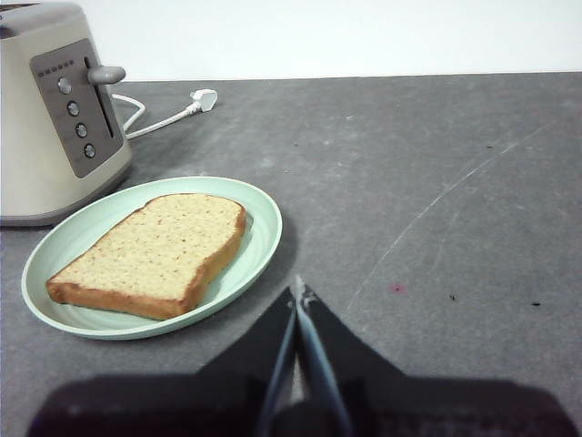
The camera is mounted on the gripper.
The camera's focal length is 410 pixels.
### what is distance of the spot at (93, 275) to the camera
I'd say 29.9 cm.

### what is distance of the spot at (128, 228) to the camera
I'd say 34.8 cm.

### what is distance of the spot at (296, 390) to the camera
I'd say 23.6 cm.

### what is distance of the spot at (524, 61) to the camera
I'd say 65.2 cm.

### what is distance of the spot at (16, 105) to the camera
I'd say 32.6 cm.

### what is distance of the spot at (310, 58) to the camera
I'd say 72.3 cm.

